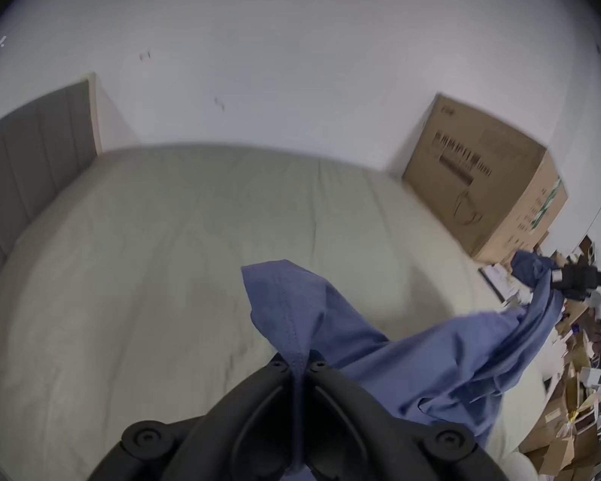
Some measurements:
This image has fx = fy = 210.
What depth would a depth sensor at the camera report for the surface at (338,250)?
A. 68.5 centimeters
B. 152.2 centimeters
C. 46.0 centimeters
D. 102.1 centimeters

C. 46.0 centimeters

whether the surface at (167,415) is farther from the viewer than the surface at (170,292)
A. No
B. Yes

A. No

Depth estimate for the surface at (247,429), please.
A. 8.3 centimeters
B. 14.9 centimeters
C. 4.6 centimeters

C. 4.6 centimeters

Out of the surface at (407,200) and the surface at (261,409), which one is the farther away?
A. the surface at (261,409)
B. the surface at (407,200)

B. the surface at (407,200)

